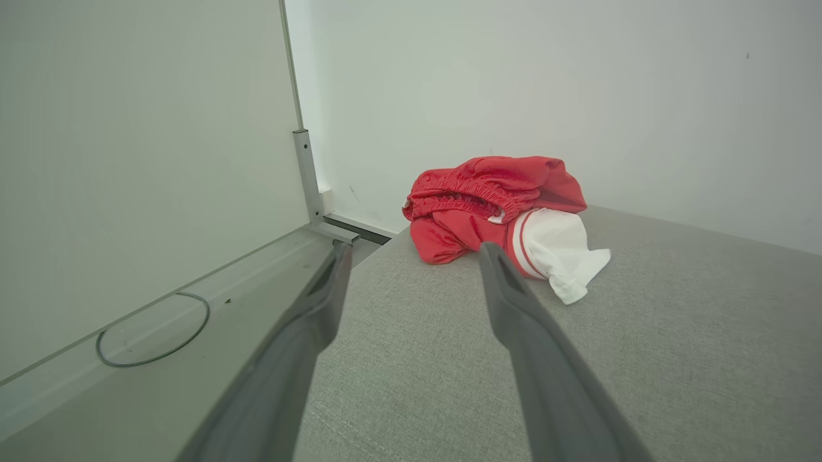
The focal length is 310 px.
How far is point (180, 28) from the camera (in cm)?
59.8
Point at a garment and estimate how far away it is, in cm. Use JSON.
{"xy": [506, 201], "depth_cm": 35.2}
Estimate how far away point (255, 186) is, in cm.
83.4
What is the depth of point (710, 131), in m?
0.516
